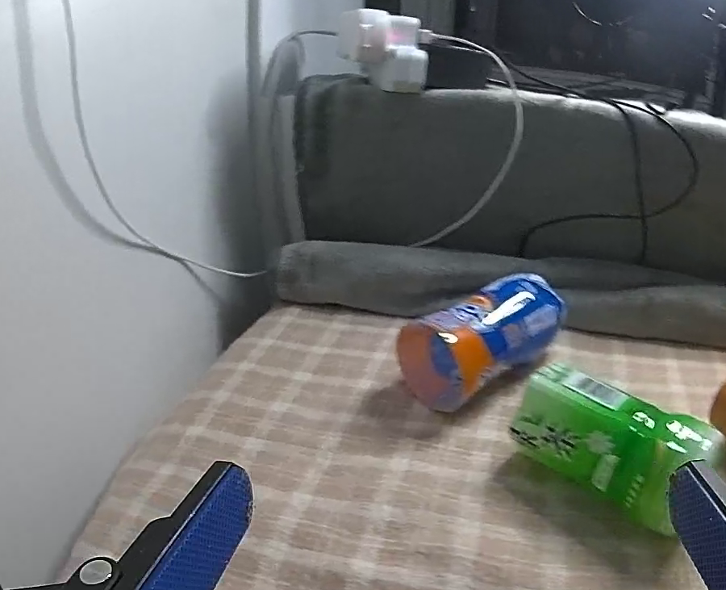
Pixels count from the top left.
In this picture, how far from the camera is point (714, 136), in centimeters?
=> Approx. 33.3 cm
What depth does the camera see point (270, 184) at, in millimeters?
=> Approx. 504 mm
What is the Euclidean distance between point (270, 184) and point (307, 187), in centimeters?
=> Approx. 4.5 cm
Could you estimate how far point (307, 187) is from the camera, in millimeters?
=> Approx. 487 mm
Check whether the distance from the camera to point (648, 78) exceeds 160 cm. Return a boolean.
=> False
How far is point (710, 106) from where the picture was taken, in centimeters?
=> Approx. 40.6 cm
